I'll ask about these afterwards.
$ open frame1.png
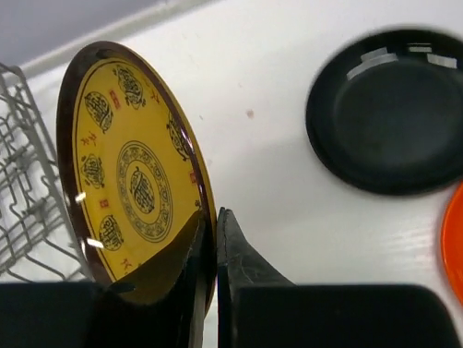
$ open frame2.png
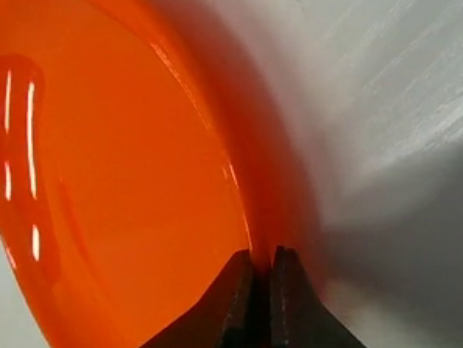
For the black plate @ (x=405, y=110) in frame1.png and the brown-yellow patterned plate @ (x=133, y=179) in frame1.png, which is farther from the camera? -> The black plate.
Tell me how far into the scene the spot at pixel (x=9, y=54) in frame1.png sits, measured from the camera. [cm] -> Approximately 49.1 centimeters.
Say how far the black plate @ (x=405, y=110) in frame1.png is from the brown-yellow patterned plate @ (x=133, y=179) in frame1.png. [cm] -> Approximately 24.1 centimeters.
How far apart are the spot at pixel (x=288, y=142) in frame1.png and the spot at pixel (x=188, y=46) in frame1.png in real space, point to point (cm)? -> Approximately 17.6 centimeters.
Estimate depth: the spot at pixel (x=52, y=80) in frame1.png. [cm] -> Approximately 49.5 centimeters.
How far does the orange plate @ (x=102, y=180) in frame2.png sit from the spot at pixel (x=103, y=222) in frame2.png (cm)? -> Approximately 1.6 centimeters.
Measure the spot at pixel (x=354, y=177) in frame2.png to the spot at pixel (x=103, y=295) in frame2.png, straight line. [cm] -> Approximately 12.0 centimeters.
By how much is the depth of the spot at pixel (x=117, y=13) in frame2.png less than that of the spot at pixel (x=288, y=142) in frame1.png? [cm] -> 19.2 centimeters.
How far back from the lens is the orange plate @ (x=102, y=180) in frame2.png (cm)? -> Approximately 19.7 centimeters.
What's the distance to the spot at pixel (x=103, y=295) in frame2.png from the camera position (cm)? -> Approximately 22.0 centimeters.
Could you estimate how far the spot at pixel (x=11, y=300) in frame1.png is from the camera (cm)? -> Approximately 3.4 centimeters.
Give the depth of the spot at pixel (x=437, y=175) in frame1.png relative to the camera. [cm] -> Approximately 28.6 centimeters.
